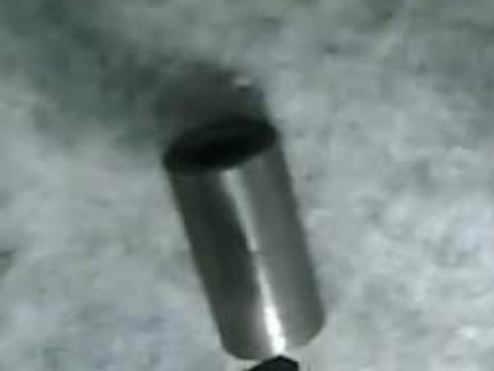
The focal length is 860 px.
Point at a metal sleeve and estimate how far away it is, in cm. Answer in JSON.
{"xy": [243, 231], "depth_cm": 13.0}
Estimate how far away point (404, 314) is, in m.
0.148
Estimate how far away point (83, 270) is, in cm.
14.7
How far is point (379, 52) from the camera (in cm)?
12.5
